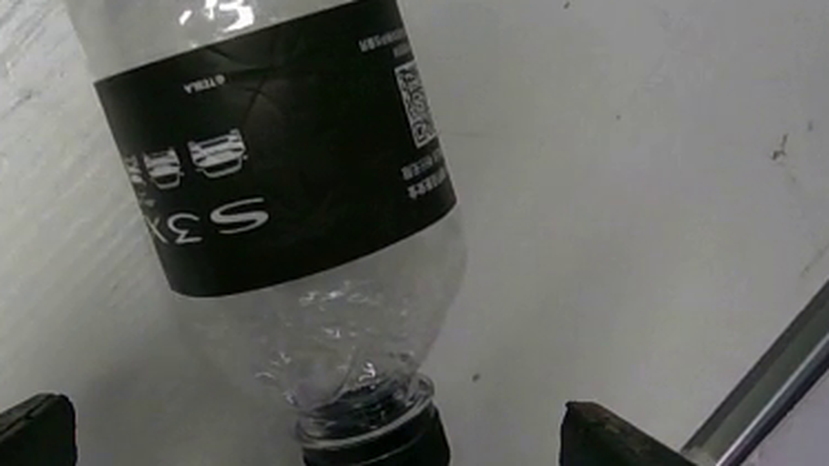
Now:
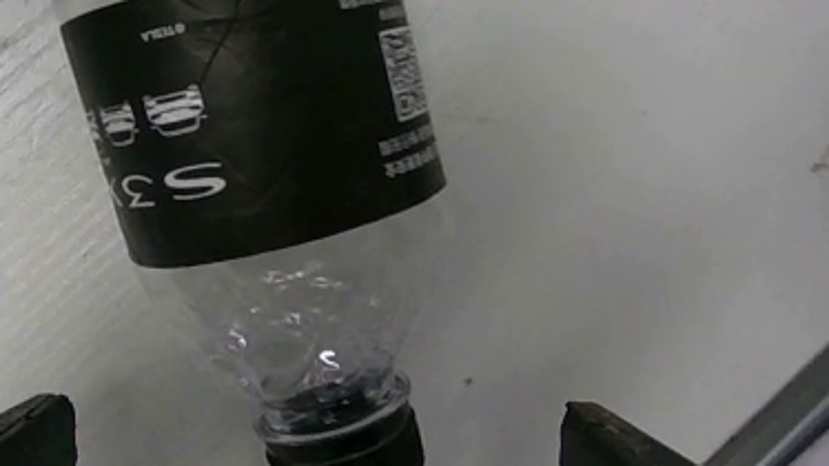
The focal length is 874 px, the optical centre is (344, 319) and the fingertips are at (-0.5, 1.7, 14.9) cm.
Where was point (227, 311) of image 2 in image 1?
[270, 332]
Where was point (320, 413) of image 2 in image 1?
[354, 418]
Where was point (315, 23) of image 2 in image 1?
[340, 66]
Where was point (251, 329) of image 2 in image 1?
[293, 346]
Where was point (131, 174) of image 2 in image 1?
[177, 213]
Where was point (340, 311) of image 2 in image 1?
[373, 324]
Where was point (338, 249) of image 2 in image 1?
[369, 268]
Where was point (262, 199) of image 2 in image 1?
[302, 229]
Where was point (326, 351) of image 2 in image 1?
[366, 363]
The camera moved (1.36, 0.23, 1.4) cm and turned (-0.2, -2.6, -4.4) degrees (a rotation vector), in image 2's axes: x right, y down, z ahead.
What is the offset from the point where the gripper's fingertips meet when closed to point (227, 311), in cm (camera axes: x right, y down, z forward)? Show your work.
Same point in image 1: (270, 332)
Lens distortion: small
Without the rotation = (270, 332) rotated by (0.2, 2.6, 4.4) degrees = (309, 325)
Disparity in x = 309 − 227 = 82 px
Pixels from centre = 309 − 344 = -35 px
Depth = (focal length × move right − pixels from centre × move ahead) ÷ disparity = (874 × 1.36 − (-35) × 1.4) ÷ 82 = (1188.64 − (-49)) ÷ 82 = 1237.64 ÷ 82 = 15.1 cm
Right of the camera = (x − centre x) × depth ÷ focal length = (227 − 344) × 15.1 ÷ 874 = -2.0 cm
Down from the camera = (y − centre y) × depth ÷ focal length = (311 − 319) × 15.1 ÷ 874 = -0.1 cm
From the fingertips = (right, down, depth) − fingertips = (-2.0, -0.1, 15.1) − (-0.5, 1.7, 14.9) = (-1.5, -1.8, 0.2) cm
Between the fingers? maybe
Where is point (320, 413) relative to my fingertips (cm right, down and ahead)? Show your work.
Same point in image 1: (354, 418)
Lens distortion: small
Without the rotation = (354, 418) rotated by (0.2, 2.6, 4.4) degrees = (386, 417)
Disparity in x = 386 − 320 = 66 px
Pixels from centre = 386 − 344 = 42 px
Depth = (focal length × move right − pixels from centre × move ahead) ÷ disparity = (874 × 1.36 − 42 × 1.4) ÷ 66 = (1188.64 − 58.8) ÷ 66 = 1129.84 ÷ 66 = 17.1 cm
Right of the camera = (x − centre x) × depth ÷ focal length = (320 − 344) × 17.1 ÷ 874 = -0.5 cm
Down from the camera = (y − centre y) × depth ÷ focal length = (413 − 319) × 17.1 ÷ 874 = 1.8 cm
From the fingertips = (right, down, depth) − fingertips = (-0.5, 1.8, 17.1) − (-0.5, 1.7, 14.9) = (0.0, 0.1, 2.2) cm
Between the fingers? maybe
